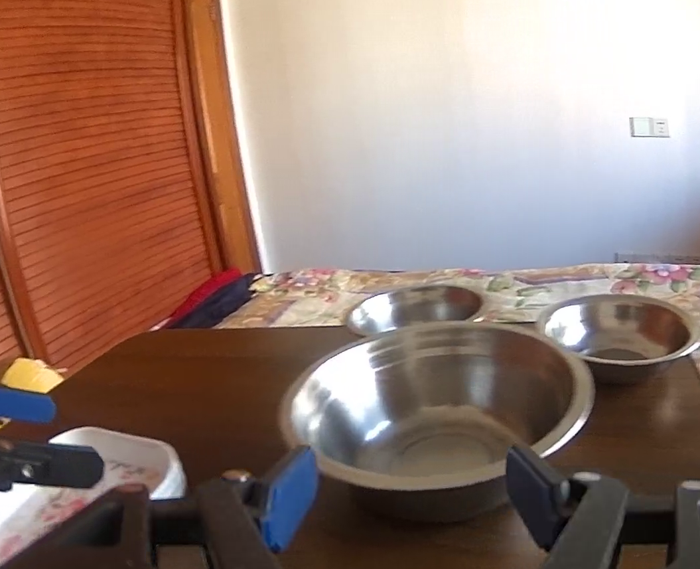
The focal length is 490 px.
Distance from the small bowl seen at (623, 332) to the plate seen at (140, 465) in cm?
I'd say 39.2 cm.

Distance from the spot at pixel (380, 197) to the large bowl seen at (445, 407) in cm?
I'd say 202.4 cm.

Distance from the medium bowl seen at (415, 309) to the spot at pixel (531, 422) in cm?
I'd say 20.0 cm.

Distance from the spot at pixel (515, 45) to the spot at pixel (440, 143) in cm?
I'd say 55.9 cm.

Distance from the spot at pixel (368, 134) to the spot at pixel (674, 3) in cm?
I'd say 152.0 cm.

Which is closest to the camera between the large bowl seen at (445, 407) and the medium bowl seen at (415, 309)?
The large bowl is closest.

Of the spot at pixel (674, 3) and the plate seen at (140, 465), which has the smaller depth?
The plate seen at (140, 465) is closest.

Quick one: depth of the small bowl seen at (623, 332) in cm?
I'd say 36.3 cm.

